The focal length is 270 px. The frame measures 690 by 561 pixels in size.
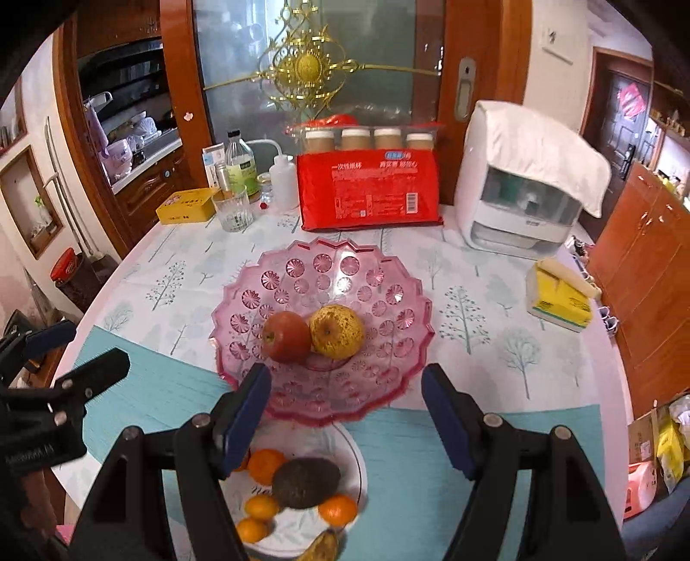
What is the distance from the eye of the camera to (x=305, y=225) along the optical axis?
1.664 ft

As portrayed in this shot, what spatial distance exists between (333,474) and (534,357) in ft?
1.11

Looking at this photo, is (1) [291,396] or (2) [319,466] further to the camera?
(1) [291,396]

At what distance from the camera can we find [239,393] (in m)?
0.09

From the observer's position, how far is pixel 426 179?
0.47m

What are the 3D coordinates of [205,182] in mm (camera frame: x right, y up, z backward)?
(-442, 360, -687)

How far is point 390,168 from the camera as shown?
447mm

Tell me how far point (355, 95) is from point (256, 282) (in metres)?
0.48

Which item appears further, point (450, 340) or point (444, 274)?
point (444, 274)

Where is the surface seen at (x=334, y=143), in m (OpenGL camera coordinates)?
(-0.022, 0.287, -0.432)

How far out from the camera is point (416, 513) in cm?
21.4

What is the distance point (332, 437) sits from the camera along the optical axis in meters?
0.28

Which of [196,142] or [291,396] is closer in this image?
[291,396]

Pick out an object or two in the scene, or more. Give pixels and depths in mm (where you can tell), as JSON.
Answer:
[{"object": "banana", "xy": [321, 547]}, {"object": "dark avocado", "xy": [305, 482], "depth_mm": 194}, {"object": "red apple", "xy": [286, 337], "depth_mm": 296}, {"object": "white plate", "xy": [297, 524]}, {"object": "pink glass fruit bowl", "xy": [327, 268]}, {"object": "yellow pear", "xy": [337, 332], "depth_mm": 310}]

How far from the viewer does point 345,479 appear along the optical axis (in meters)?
0.25

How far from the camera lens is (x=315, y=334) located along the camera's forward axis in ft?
1.04

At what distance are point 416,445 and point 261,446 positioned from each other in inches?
7.32

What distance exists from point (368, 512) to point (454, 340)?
0.856 feet
